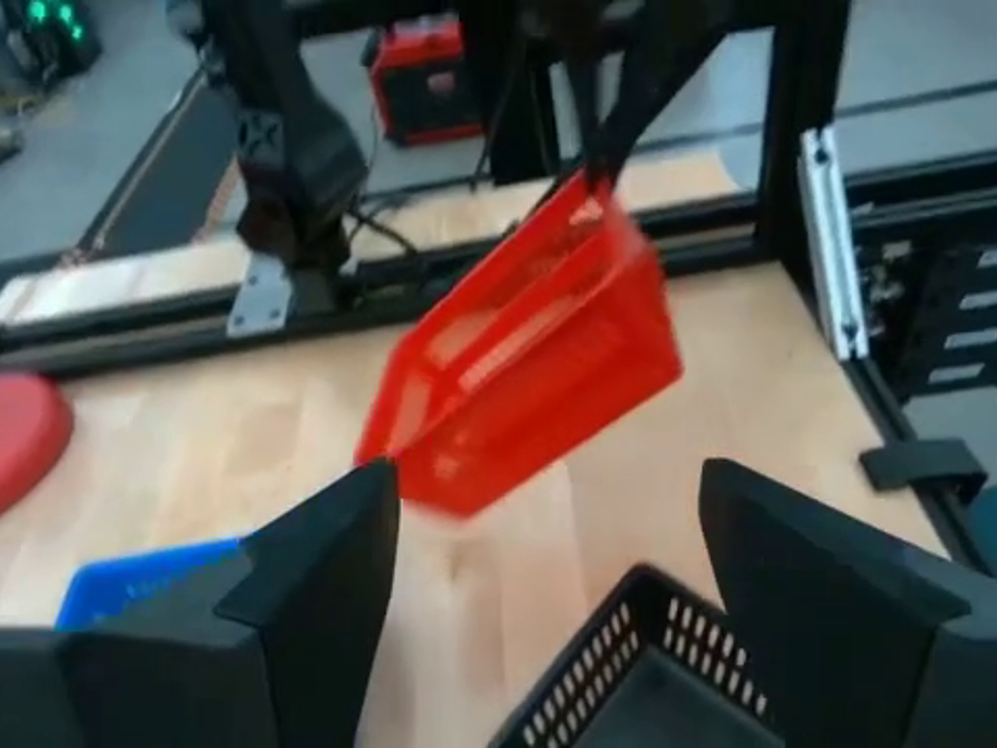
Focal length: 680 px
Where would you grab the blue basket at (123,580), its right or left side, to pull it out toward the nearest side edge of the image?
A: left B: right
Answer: A
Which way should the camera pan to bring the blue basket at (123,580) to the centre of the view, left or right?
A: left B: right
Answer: A
